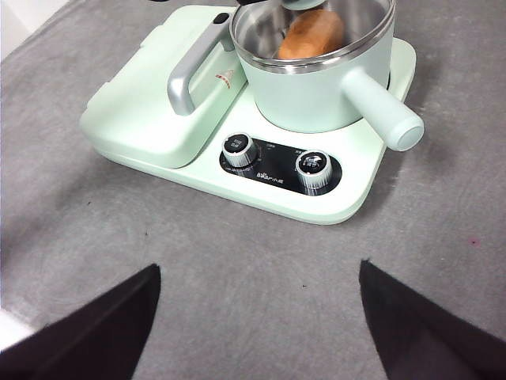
[INFO] the steamer forward offset from the jaw tips along the gripper's axis: 0.228 m
[INFO] sideways and up-down end effector shift to the steamer: 0.051 m right, 0.040 m up
[INFO] fingertip-to-orange-brown potato displacement: 0.050 m right, 0.086 m up, 0.261 m forward
